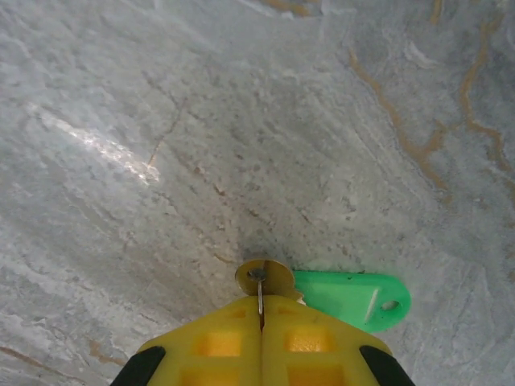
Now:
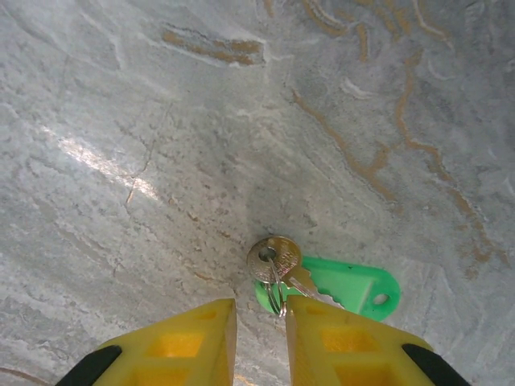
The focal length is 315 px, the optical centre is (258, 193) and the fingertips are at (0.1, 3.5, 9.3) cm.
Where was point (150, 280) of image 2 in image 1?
[164, 258]
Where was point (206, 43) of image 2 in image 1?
out of view
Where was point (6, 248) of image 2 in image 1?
[5, 210]
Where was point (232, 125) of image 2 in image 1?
[277, 86]
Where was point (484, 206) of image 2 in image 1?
out of view
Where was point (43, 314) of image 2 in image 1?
[42, 288]
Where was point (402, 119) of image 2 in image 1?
[467, 96]
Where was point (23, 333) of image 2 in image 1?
[18, 308]
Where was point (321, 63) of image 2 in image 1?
[386, 21]
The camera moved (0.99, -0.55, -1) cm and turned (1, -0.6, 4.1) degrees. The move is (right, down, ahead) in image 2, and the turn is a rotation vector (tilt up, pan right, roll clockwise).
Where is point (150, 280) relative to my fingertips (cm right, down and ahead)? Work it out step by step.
Same point in image 1: (164, 258)
Lens distortion: small
Corrected for the turn = (164, 258) rotated by (-1, 0.6, -4.1) degrees = (172, 270)
Parallax in x = 172 - 150 = 22 px
Pixels from centre = 172 - 258 = -86 px
Depth = (focal length × move right - pixels from centre × move ahead) / parallax = (315 × 0.99 - (-86) × (-1)) / 22 = (311.85 - 86) / 22 = 225.85 / 22 = 10.3 cm
Right of the camera = (x - centre x) × depth / focal length = (150 - 258) × 10.3 / 315 = -3.5 cm
Down from the camera = (y - centre y) × depth / focal length = (280 - 193) × 10.3 / 315 = 2.8 cm
From the fingertips = (right, down, depth) - fingertips = (-3.5, 2.8, 10.3) - (0.1, 3.5, 9.3) = (-3.6, -0.7, 1.0) cm
Would closing now pinch that exact spot? maybe
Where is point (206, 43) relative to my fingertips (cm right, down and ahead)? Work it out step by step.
Same point in image 1: out of view, so can't triangulate
Depth ≈ 7.4 cm
Right of the camera = (x - centre x) × depth / focal length = (206 - 258) × 7.4 / 315 = -1.2 cm
Down from the camera = (y - centre y) × depth / focal length = (43 - 193) × 7.4 / 315 = -3.5 cm
From the fingertips = (right, down, depth) - fingertips = (-1.2, -3.5, 7.4) - (0.1, 3.5, 9.3) = (-1.3, -7.0, -1.9) cm
Would closing now pinch that exact spot? no
